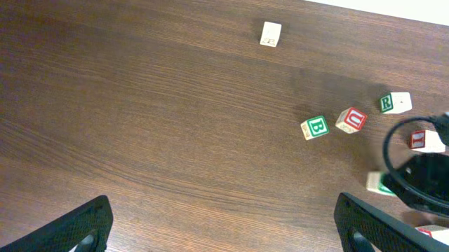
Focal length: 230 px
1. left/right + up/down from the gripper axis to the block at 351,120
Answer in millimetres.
208 mm right, 81 mm down
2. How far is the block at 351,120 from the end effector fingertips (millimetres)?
Roughly 348 mm
